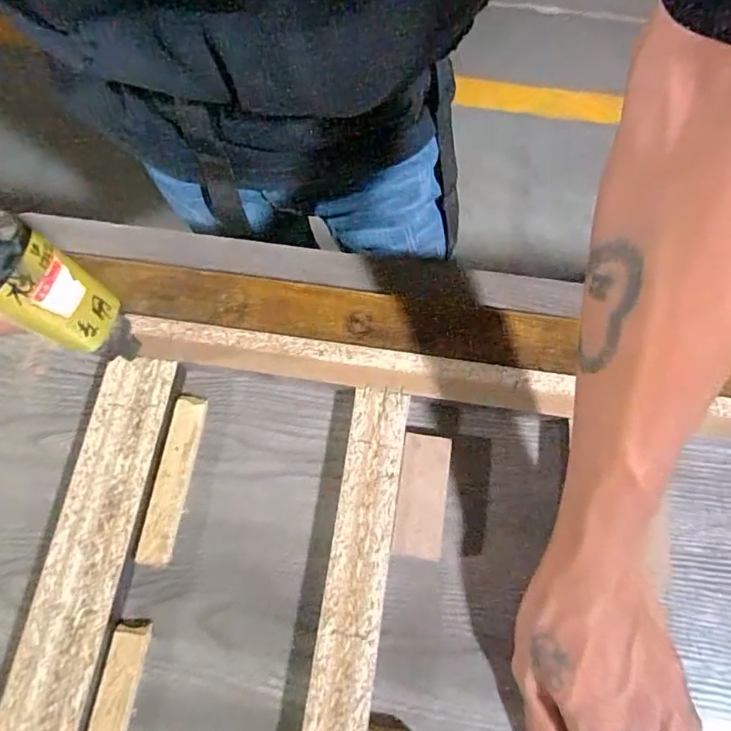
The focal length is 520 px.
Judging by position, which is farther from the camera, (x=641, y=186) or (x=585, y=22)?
(x=585, y=22)

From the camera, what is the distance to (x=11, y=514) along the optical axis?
0.349 m

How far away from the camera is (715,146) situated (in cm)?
18.3

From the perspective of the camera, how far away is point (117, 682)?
317mm

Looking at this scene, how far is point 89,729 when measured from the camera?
0.307 metres

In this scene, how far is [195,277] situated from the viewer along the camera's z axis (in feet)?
1.304

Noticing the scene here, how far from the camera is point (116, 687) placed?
31.6cm

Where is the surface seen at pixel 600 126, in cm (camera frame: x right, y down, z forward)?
(56.8, -58.0, 125.7)

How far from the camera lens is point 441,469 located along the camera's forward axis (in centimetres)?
35.0

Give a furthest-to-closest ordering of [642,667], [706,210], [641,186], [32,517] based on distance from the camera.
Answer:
[32,517], [642,667], [641,186], [706,210]

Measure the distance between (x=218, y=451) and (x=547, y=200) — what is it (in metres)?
1.238

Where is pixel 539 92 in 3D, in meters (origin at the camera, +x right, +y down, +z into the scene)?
(0.443, -0.695, 1.323)

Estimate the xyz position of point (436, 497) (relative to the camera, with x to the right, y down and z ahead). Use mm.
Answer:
(47, 87, 343)

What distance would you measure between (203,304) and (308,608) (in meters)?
0.225

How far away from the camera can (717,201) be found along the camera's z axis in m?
0.188

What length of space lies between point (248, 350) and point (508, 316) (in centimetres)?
19.4

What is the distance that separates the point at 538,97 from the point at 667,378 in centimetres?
133.3

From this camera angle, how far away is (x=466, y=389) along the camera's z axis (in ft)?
1.192

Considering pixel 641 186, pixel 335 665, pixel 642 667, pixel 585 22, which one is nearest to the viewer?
pixel 641 186

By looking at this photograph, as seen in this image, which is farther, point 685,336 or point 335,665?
point 335,665

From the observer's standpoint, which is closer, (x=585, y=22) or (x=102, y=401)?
(x=102, y=401)

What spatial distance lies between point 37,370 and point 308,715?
303mm

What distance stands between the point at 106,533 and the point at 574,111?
1.392 m
